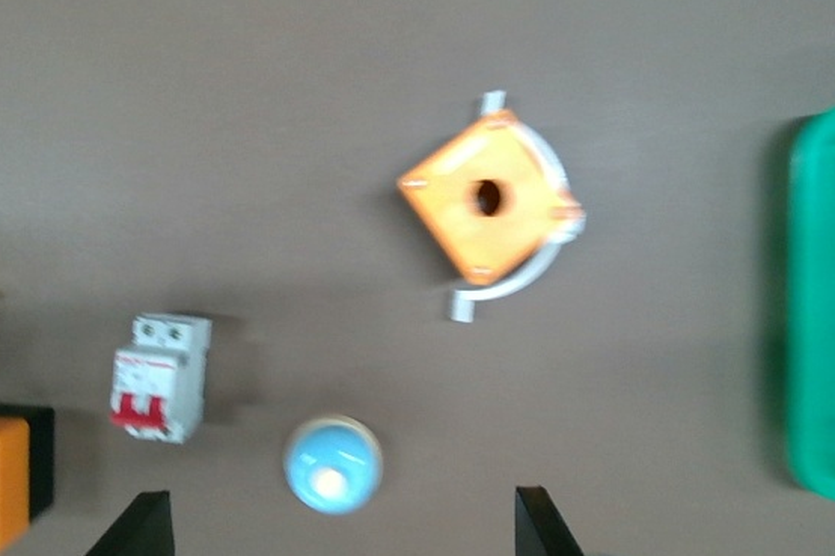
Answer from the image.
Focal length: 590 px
Question: To find the circuit breaker in the image after spotting the blue dome button seen at (333, 466), should I look right or left?
a. left
b. right
Answer: a.

Question: If you scanned the image starting at its right edge, which would you reach last, the circuit breaker or the blue dome button seen at (333, 466)?
a. the blue dome button
b. the circuit breaker
Answer: b.

